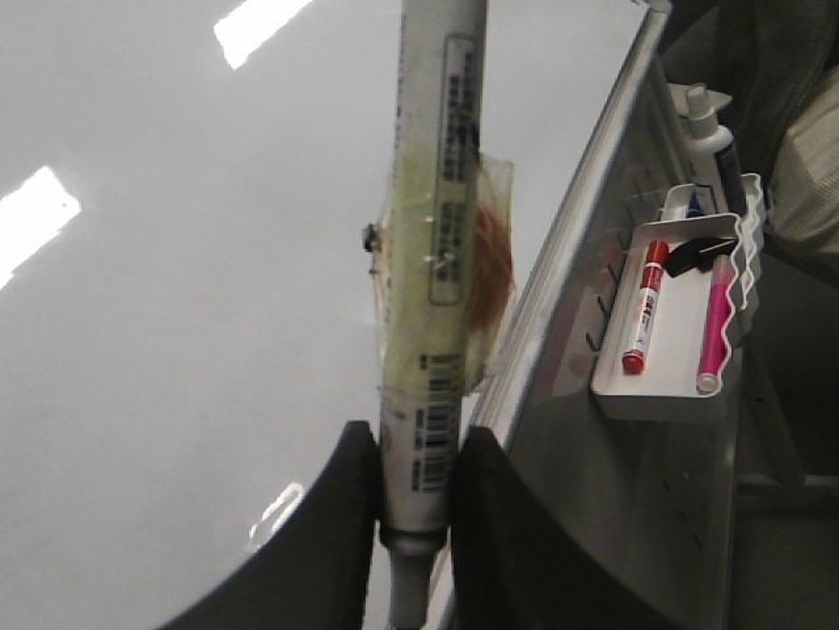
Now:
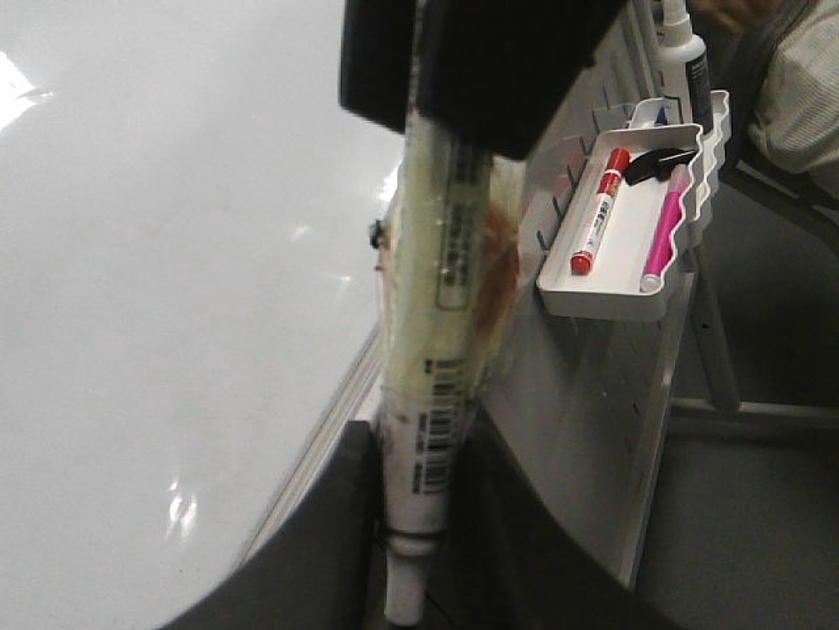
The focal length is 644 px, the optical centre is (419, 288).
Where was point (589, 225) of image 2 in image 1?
[636, 321]
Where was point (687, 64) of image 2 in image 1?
[716, 155]
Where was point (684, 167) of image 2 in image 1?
[726, 258]
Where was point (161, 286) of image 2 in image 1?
[243, 455]
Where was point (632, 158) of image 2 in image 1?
[671, 248]
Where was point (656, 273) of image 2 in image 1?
[712, 372]
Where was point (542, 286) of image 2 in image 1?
[596, 390]
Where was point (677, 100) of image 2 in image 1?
[709, 188]
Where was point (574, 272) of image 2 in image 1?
[627, 372]
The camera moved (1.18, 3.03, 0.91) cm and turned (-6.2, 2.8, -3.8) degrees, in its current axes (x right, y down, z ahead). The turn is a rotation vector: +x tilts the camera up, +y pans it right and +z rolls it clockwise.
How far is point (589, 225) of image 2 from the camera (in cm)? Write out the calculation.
Same point in image 1: (636, 321)
Lens distortion: small
With the camera's turn undone = (636, 321) rotated by (6.2, -2.8, 3.8) degrees = (601, 264)
Disparity in y = 264 − 225 = 39 px
Pixels from centre = 264 − 288 = -24 px
Depth = (focal length × move down − pixels from centre × move ahead) / disparity = (644 × 3.03 − (-24) × 0.91) / 39 = (1951.32 − (-21.84)) / 39 = 1973.16 / 39 = 50.6 cm
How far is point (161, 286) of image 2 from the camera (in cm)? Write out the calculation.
Same point in image 1: (243, 455)
Lens distortion: small
With the camera's turn undone = (243, 455) rotated by (6.2, -2.8, 3.8) degrees = (204, 371)
Disparity in y = 371 − 286 = 85 px
Pixels from centre = 371 − 288 = 83 px
Depth = (focal length × move down − pixels from centre × move ahead) / disparity = (644 × 3.03 − 83 × 0.91) / 85 = (1951.32 − 75.53) / 85 = 1875.79 / 85 = 22.1 cm
